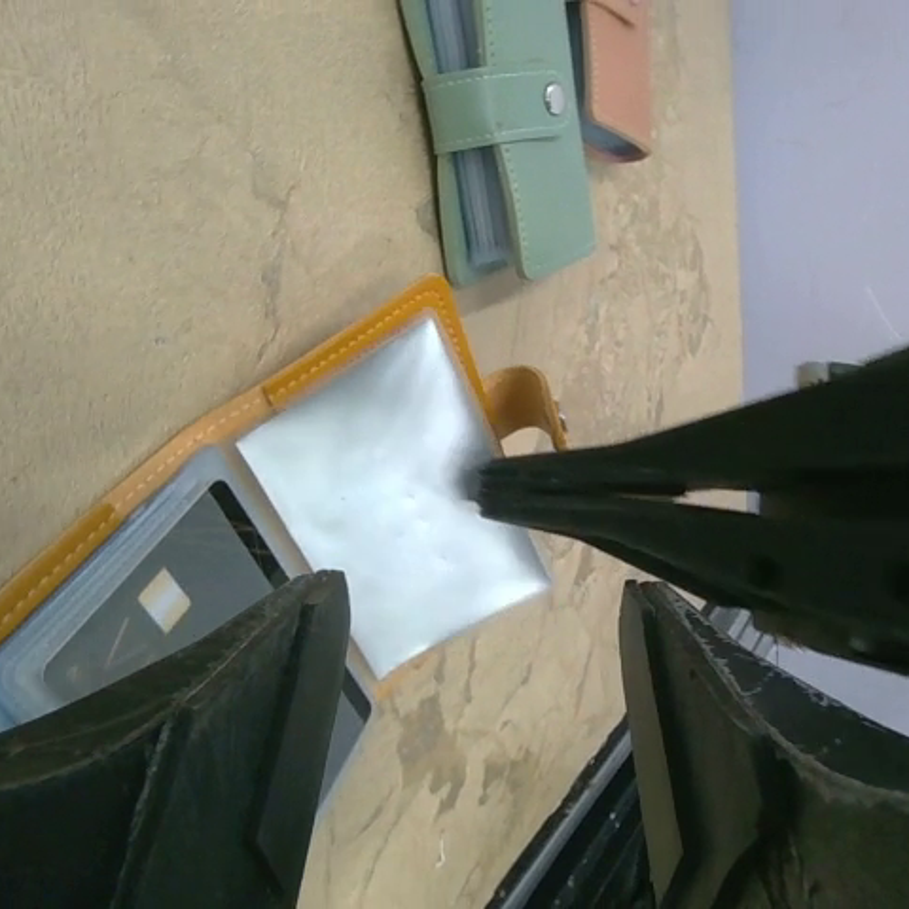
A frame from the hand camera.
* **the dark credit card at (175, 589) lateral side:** left
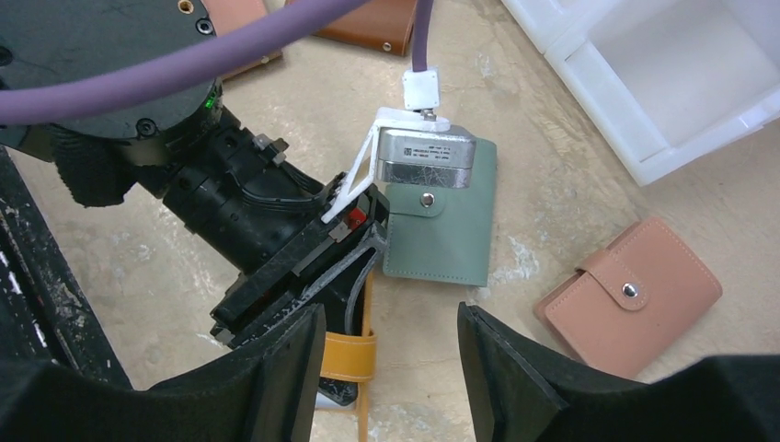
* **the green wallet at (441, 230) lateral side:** right
